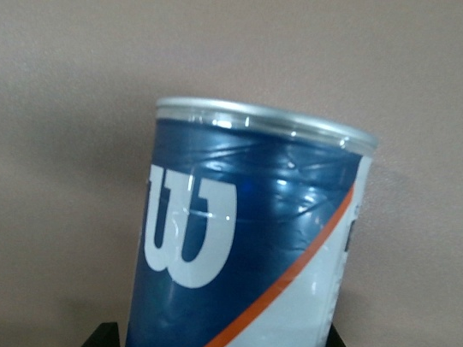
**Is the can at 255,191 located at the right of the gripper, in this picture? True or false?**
True.

